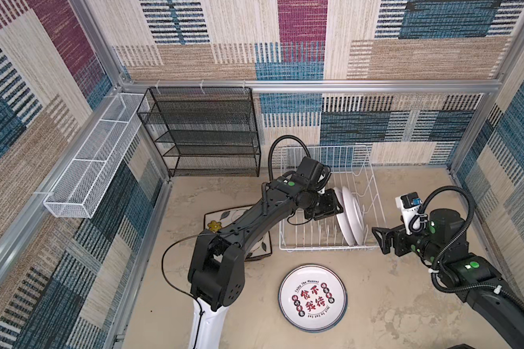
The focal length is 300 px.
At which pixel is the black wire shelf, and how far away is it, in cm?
(197, 131), 111.2 cm
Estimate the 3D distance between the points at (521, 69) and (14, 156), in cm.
128.9
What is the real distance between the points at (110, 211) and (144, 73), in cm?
43.7
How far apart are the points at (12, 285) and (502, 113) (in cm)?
135.7
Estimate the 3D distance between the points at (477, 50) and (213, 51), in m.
0.785
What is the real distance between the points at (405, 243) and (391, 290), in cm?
27.2
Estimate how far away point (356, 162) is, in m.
1.256
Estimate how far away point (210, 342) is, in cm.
61.7
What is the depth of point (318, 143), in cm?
117.9
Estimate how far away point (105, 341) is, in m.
0.871
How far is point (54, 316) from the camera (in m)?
0.697
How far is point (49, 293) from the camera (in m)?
0.687
